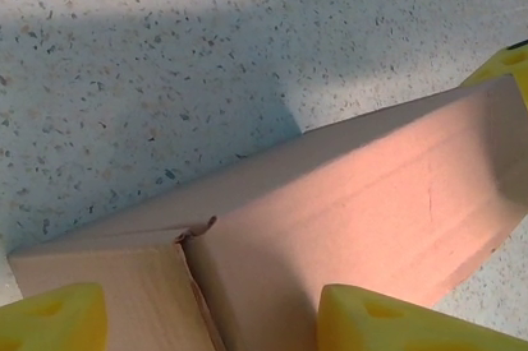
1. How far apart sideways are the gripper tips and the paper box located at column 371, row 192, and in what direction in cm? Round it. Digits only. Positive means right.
+4
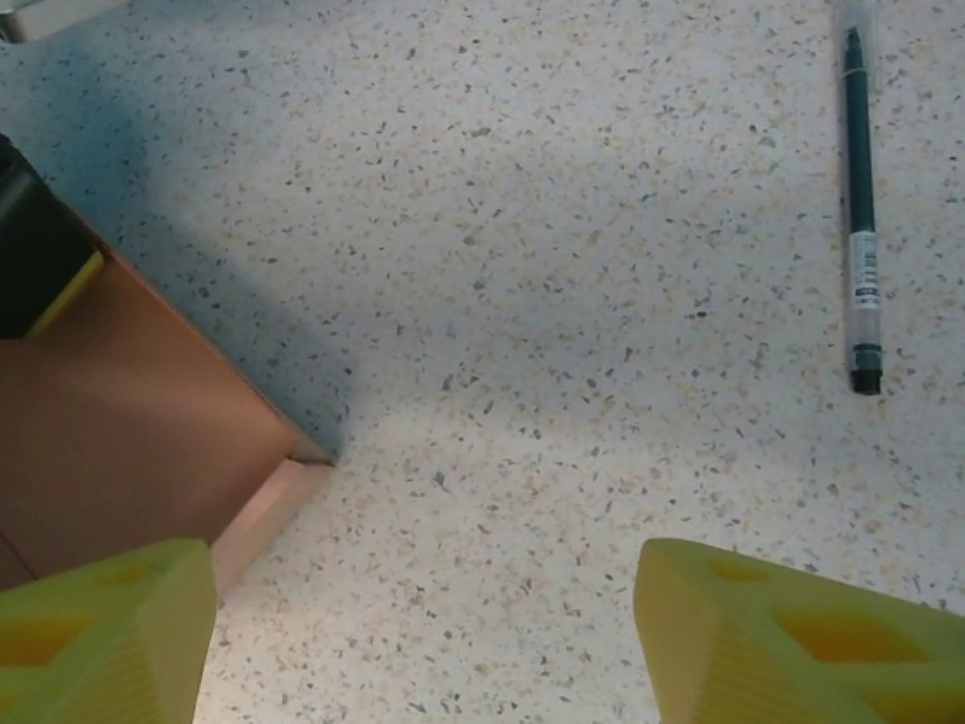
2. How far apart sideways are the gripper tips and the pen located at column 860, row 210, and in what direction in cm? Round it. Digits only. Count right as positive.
+15
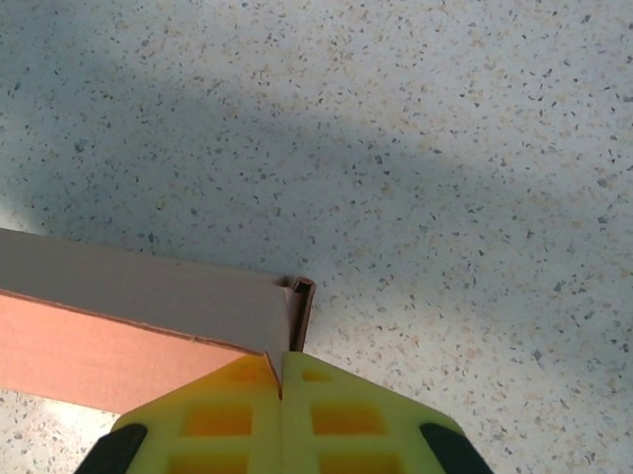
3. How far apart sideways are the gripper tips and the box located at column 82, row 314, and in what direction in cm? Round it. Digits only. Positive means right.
-4
